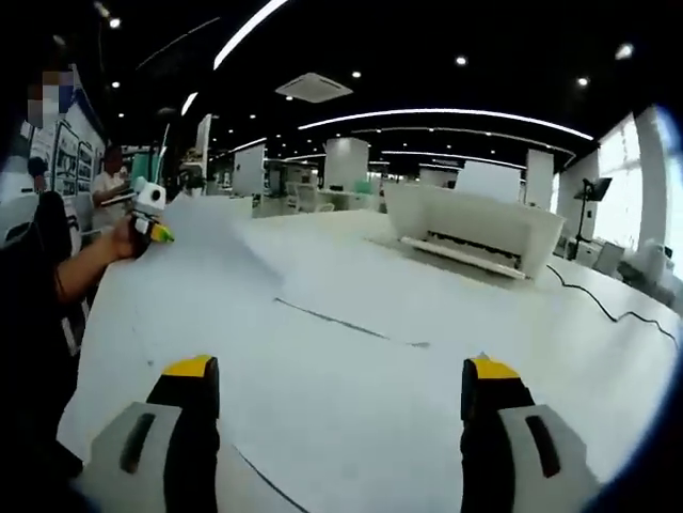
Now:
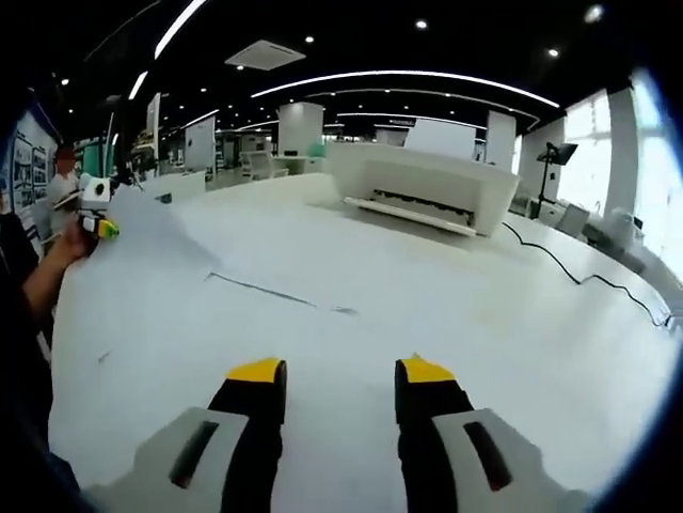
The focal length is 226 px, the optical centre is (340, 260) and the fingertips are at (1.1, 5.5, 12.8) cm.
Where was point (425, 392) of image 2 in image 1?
[492, 388]
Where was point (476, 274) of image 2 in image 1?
[524, 313]
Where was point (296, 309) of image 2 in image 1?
[366, 340]
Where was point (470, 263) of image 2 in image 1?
[517, 304]
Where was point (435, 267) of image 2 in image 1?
[488, 307]
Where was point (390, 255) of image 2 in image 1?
[446, 295]
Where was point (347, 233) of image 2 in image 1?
[405, 271]
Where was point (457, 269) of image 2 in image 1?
[507, 309]
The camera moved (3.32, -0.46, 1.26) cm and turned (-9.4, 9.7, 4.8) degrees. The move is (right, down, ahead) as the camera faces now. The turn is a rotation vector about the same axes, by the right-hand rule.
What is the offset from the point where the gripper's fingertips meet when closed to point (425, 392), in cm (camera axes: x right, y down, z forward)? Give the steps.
In image 1: (492, 388)
Lens distortion: too large to triangulate
Depth: about 7.5 cm
Right of the camera: about 3.4 cm
Down from the camera: about 5.3 cm
From the fingertips = (right, down, depth) - fingertips = (3.4, 5.3, 7.5) - (1.1, 5.5, 12.8) = (2.3, -0.2, -5.3) cm
If I closed now, would that point be between the fingertips? no
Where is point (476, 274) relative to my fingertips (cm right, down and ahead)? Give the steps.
In image 1: (524, 313)
Lens distortion: too large to triangulate
Depth: about 26.0 cm
Right of the camera: about 18.1 cm
Down from the camera: about 1.8 cm
From the fingertips = (right, down, depth) - fingertips = (18.1, 1.8, 26.0) - (1.1, 5.5, 12.8) = (17.0, -3.7, 13.2) cm
If I closed now, would that point be between the fingertips? no
